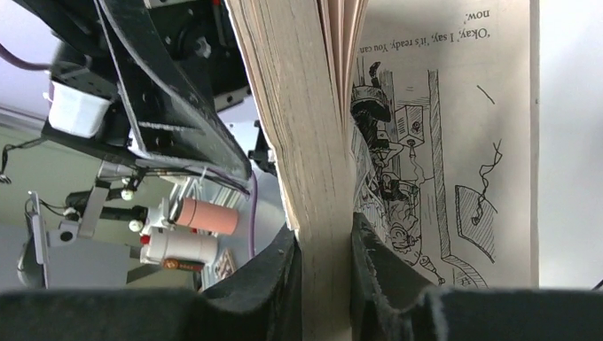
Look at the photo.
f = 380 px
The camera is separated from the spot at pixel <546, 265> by 30.9 centimetres.
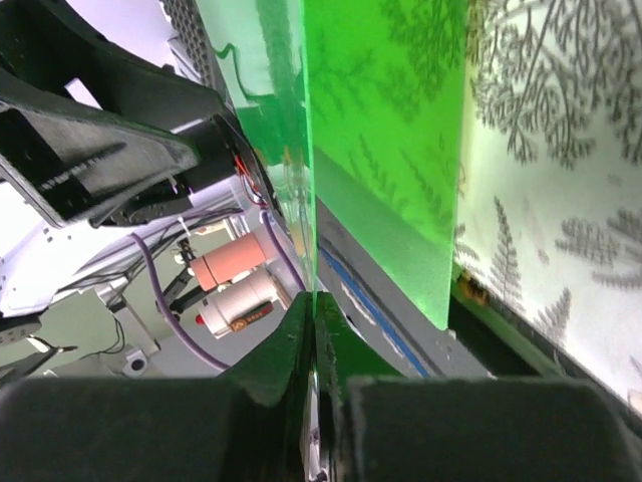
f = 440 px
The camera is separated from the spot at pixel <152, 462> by 3.0 centimetres.
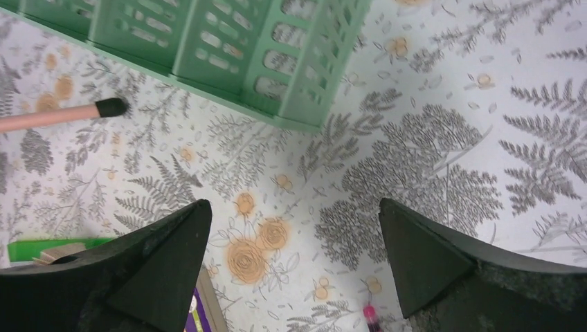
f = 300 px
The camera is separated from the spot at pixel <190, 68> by 20.3 centimetres.
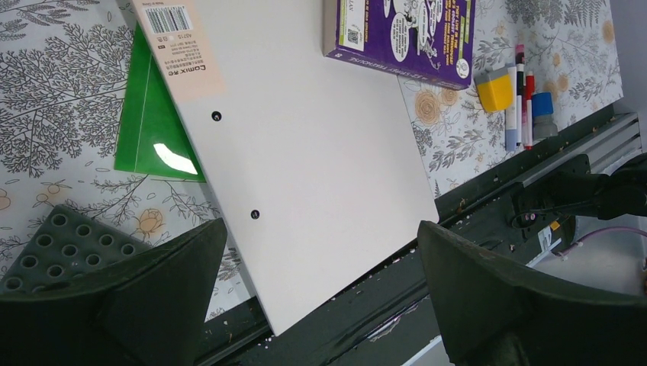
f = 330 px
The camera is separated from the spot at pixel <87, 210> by 24.5 centimetres.
